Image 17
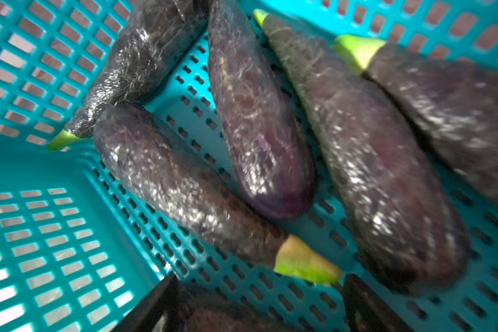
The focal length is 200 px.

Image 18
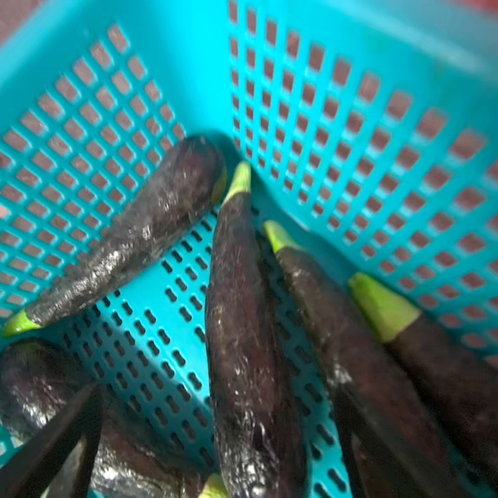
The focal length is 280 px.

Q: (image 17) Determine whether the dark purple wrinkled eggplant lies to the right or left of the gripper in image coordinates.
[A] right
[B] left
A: [B]
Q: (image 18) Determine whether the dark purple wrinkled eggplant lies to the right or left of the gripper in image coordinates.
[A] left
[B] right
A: [B]
